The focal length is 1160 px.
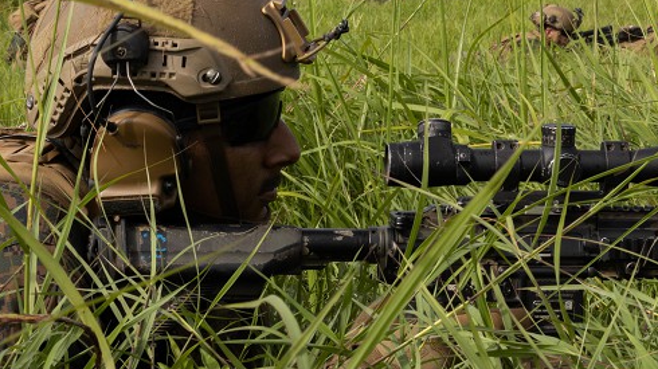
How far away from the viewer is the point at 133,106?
2504mm

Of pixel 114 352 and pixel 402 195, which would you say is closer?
pixel 114 352

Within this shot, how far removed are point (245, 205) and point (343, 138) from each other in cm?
119

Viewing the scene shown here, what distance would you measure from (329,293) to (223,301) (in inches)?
26.8

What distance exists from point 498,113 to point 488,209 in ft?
5.37

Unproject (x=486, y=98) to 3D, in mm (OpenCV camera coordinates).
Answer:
(582, -317, 4266)

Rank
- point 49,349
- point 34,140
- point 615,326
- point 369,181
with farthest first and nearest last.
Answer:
point 369,181, point 34,140, point 615,326, point 49,349

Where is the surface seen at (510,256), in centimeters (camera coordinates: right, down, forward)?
(39, 16, 250)

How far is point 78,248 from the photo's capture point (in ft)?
8.12

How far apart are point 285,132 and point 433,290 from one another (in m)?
0.58

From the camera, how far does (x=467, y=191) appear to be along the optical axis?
3550 mm

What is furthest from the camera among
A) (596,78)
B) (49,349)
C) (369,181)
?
(596,78)

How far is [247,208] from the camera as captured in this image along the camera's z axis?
279cm

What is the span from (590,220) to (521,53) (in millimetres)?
1492

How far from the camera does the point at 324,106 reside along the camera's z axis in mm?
3955

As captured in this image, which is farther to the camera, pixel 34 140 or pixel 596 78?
pixel 596 78

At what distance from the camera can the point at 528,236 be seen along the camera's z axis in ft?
8.10

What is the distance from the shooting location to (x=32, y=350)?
1.67 meters

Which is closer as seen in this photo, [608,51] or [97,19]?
[97,19]

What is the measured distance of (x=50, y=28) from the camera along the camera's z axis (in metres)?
2.66

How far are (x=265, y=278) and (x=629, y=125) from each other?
192 cm

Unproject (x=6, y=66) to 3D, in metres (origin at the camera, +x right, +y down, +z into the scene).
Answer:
(-1.41, -0.52, 5.08)

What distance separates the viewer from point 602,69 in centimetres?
417
